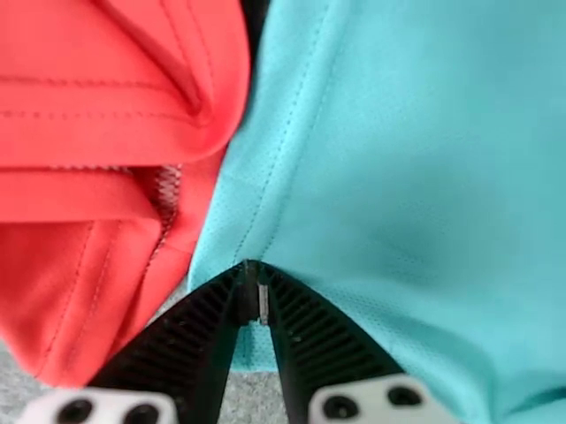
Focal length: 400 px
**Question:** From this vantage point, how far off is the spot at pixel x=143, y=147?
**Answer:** Approx. 0.087 m.

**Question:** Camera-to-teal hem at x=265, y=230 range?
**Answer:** Approx. 0.117 m.

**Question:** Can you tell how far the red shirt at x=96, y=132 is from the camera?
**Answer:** Approx. 0.084 m.

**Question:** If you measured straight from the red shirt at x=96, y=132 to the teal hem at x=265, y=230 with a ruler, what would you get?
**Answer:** Approx. 0.053 m.

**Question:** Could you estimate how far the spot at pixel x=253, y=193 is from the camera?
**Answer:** Approx. 0.109 m.

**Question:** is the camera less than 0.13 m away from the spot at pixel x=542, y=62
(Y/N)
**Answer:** Y.

